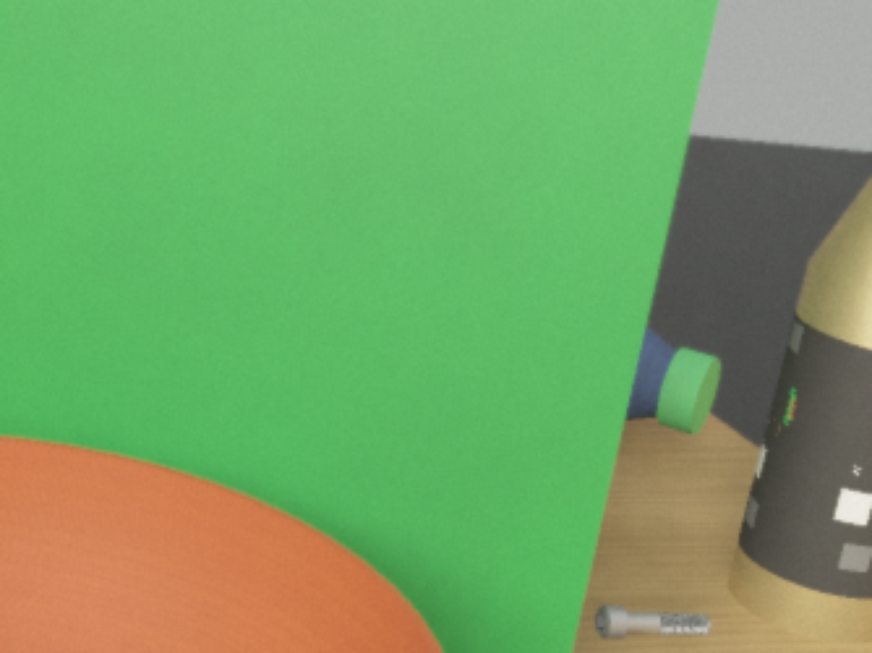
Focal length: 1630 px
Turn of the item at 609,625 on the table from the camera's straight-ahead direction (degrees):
69
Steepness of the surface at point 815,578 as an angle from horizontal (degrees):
90
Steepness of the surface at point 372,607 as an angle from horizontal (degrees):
87
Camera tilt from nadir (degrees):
73
